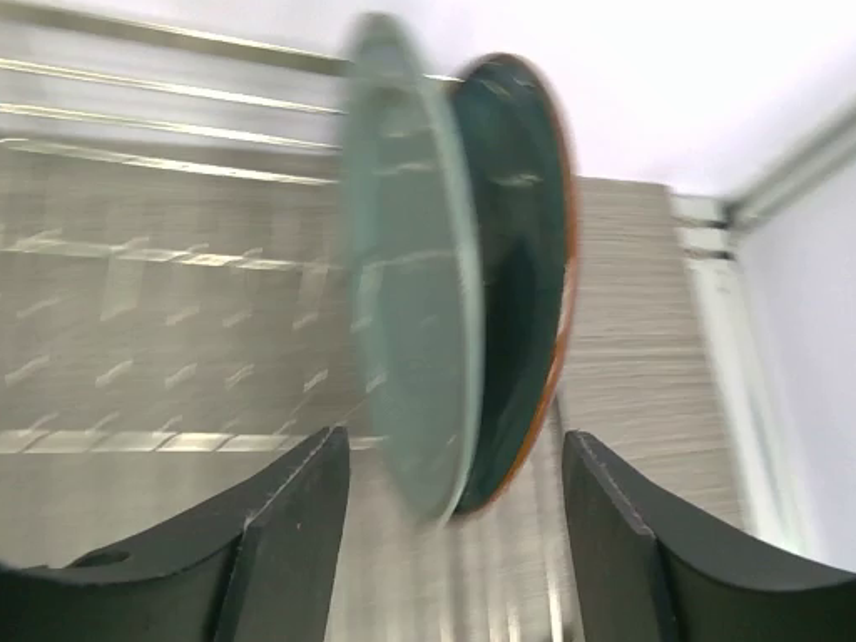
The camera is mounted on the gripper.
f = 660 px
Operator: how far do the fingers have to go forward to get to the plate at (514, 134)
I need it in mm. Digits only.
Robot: 147
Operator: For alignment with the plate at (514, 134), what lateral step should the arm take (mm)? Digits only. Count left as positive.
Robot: -21
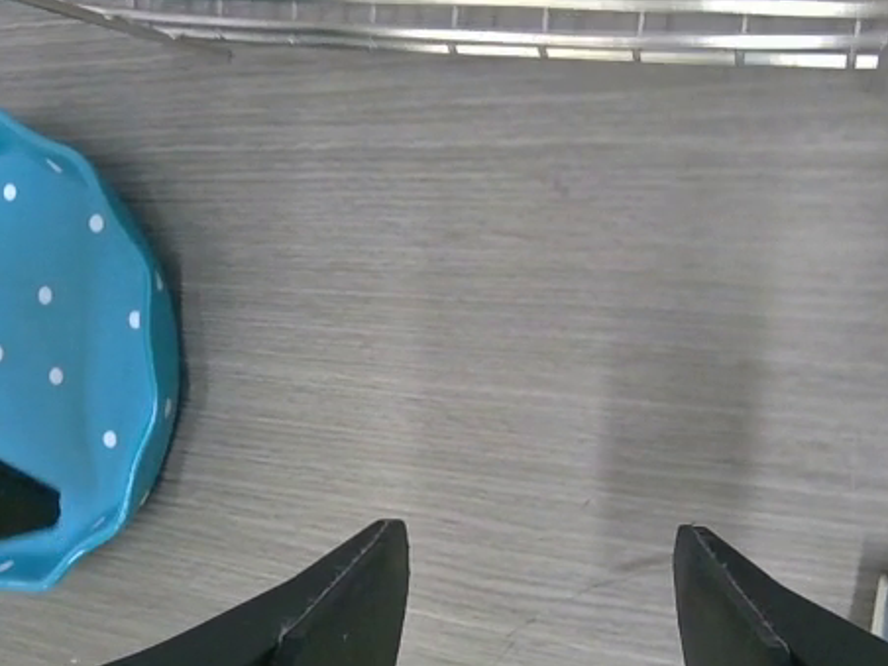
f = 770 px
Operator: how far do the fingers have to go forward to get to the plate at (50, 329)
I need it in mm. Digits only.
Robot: 158
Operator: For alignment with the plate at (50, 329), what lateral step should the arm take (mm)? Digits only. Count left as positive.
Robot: 207
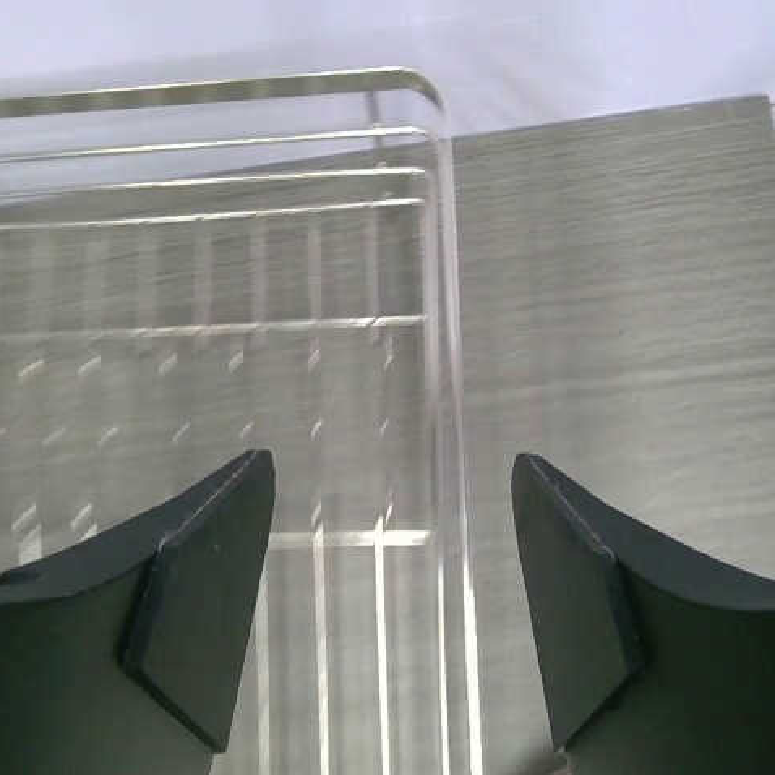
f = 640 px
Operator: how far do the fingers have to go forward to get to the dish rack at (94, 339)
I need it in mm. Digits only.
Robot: 171
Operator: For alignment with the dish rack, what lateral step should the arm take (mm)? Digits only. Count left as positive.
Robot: 173
